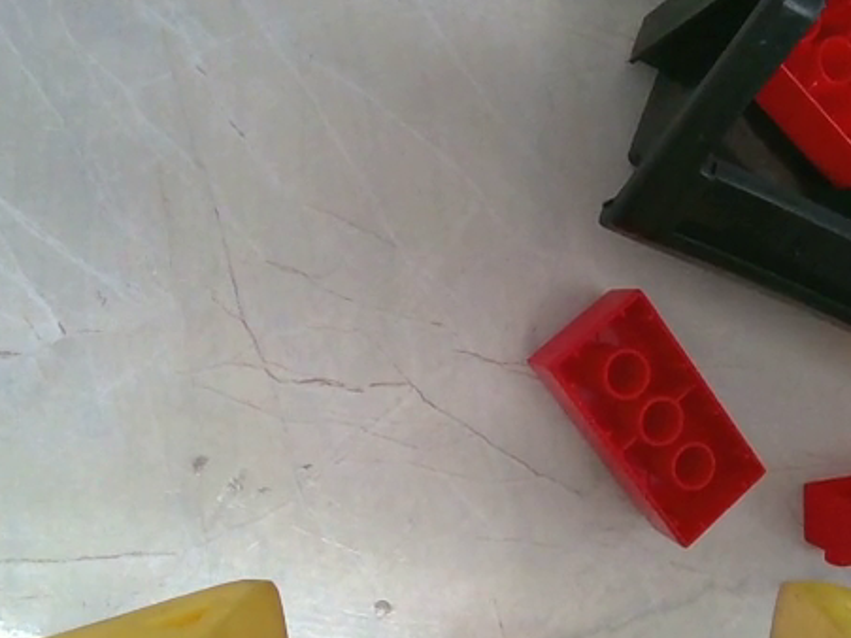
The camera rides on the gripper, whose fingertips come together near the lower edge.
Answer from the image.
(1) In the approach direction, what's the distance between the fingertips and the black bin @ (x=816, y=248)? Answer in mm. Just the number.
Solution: 106
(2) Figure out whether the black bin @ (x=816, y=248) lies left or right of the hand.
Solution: right
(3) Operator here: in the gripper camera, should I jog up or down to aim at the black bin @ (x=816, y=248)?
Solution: up
